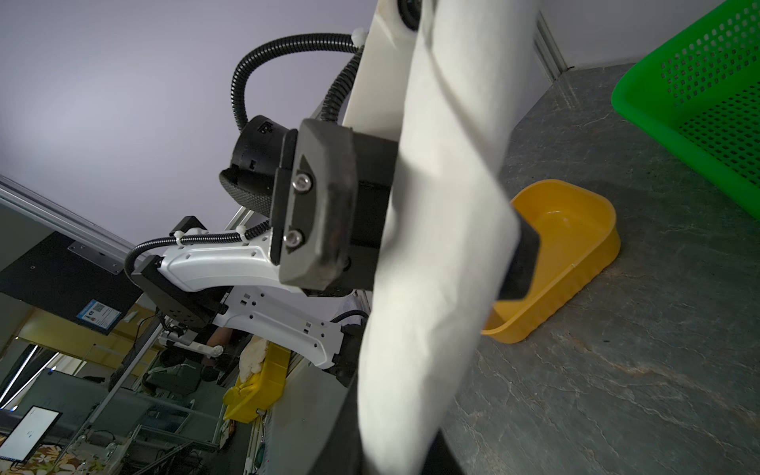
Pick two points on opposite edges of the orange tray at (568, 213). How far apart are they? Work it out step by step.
True span: about 19.3 cm
Edges: (543, 322), (574, 185)
Apparent span = sqrt((574 - 543)^2 + (322 - 185)^2) = 140 px
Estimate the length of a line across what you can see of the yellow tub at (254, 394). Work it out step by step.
True span: about 10.1 cm
Edges: (249, 377), (275, 401)
Apparent span = sqrt((275 - 249)^2 + (401 - 377)^2) = 35 px
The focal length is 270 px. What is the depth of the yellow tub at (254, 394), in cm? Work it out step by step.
Depth = focal length * true span / apparent span = 270 * 10.1 / 35 = 77.9 cm
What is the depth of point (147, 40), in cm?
51.5
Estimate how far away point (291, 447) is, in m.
0.633
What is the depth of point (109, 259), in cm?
67.2
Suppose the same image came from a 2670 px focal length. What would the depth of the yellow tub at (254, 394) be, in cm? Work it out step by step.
Depth = focal length * true span / apparent span = 2670 * 10.1 / 35 = 770.5 cm
